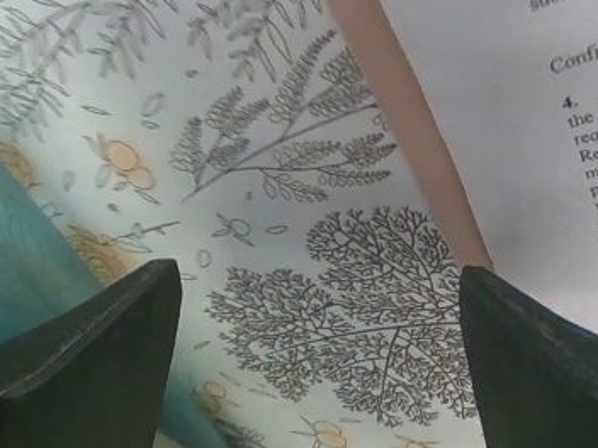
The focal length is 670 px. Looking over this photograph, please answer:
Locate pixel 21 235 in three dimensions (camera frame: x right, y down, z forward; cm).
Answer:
(-8.8, 0.3, 21.4)

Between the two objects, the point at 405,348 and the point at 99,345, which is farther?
the point at 405,348

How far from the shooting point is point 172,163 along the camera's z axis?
0.174 metres

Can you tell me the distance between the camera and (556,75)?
0.123 metres

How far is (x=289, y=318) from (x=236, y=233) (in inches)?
1.28

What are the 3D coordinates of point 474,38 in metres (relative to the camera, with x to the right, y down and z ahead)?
(0.033, -0.035, 0.124)

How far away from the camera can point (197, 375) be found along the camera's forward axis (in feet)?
0.776

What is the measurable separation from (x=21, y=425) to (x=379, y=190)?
99mm

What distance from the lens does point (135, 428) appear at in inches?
4.71

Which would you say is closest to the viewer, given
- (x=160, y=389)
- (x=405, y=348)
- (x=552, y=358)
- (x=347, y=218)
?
(x=552, y=358)

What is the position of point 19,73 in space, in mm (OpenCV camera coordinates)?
(-73, -39, 174)

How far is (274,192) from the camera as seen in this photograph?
0.168 metres

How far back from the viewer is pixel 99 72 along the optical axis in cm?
16.4

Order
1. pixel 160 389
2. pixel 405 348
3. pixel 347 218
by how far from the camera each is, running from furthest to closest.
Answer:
pixel 405 348, pixel 347 218, pixel 160 389

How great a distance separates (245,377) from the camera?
226mm

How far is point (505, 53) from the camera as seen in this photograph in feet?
0.406

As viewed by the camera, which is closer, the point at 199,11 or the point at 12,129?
the point at 199,11

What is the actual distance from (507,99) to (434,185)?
27 mm

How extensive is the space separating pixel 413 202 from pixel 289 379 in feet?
0.292

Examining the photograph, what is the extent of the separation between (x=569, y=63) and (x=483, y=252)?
5.1 centimetres

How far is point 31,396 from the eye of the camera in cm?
7.9

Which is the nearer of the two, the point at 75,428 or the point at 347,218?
the point at 75,428

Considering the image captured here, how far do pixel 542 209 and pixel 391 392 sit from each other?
0.084 metres
